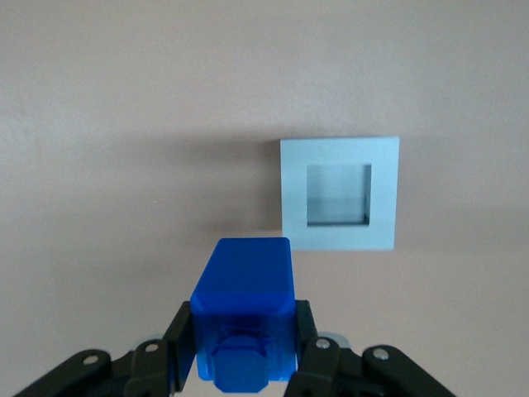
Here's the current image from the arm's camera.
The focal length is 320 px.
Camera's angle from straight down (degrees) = 12
